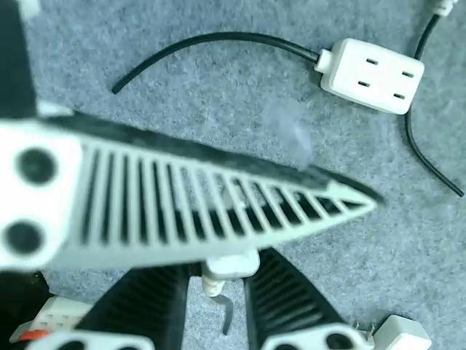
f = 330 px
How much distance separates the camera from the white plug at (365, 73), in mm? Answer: 177 mm.
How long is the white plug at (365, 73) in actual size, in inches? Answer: 2 in.
